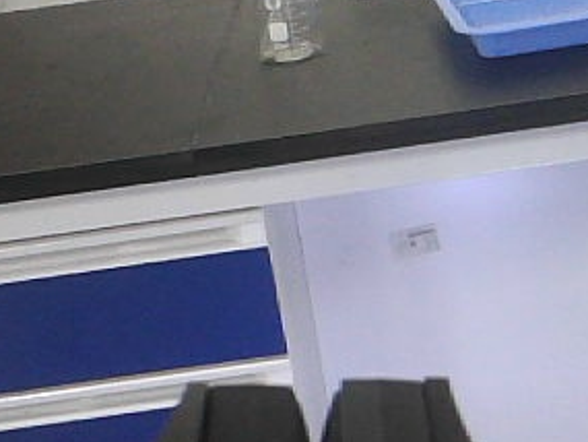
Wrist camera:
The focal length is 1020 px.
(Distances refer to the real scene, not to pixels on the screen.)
<question>Report the point-to-point distance between the spot at pixel (572, 228) and the spot at pixel (205, 54). Reply in plain English.</question>
<answer>Estimated: 0.50 meters.</answer>
<question>What's the distance from my viewpoint to the spot at pixel (498, 350)? Reply in plain English.</question>
<answer>1.30 meters, roughly.</answer>
<question>Say the depth of the spot at pixel (537, 265). Reply in plain English.</question>
<answer>Roughly 1.25 meters from the viewpoint.</answer>
<question>From the camera's point of view, is the spot at pixel (205, 54) or the spot at pixel (64, 149) farther away? Reply in plain English.</question>
<answer>Looks like the spot at pixel (205, 54).</answer>
<question>What depth would a depth sensor at the camera report for the spot at pixel (137, 379)? Reply in plain English.</question>
<answer>Its depth is about 0.91 meters.</answer>
<question>The spot at pixel (572, 228) — depth? Reply in plain English.</question>
<answer>1.23 meters or so.</answer>
<question>Please verify whether the lens is less than 2 meters from the spot at pixel (514, 211). (yes/no)</question>
<answer>yes</answer>
